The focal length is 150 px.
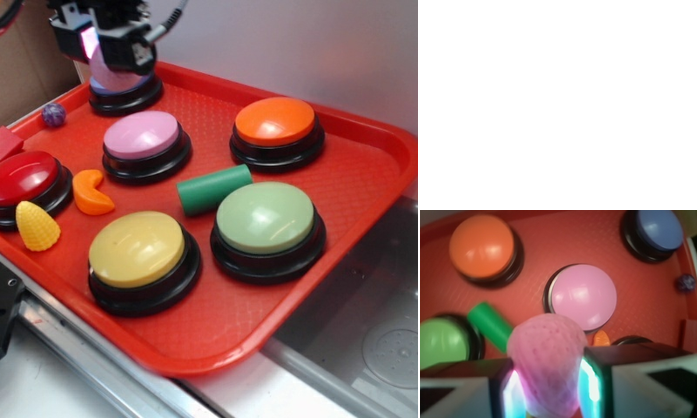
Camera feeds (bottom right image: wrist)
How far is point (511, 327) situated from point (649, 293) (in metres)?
0.189

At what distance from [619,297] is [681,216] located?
0.177 metres

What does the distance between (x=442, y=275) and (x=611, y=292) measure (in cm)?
20.9

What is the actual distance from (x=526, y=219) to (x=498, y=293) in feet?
0.344

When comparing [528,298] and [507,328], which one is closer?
[507,328]

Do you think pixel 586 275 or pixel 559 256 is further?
pixel 559 256

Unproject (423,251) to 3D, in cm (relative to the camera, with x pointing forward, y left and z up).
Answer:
(16.9, 18.1, 8.4)

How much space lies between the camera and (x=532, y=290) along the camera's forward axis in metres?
0.185

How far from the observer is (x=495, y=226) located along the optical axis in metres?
0.148

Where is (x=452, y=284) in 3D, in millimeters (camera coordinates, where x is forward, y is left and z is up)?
(174, 136, 38)

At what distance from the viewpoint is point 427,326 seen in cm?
14.4

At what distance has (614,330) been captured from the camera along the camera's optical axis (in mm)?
196

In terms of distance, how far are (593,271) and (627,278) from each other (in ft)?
0.224

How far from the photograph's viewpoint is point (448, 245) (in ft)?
0.571

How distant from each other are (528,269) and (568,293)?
2.65 inches

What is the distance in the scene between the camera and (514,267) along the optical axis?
0.166 meters

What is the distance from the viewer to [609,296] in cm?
16.1

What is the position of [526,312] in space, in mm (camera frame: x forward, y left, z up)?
(184, 40, 2)

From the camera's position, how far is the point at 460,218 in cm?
16.5

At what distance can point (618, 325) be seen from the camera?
0.646 ft
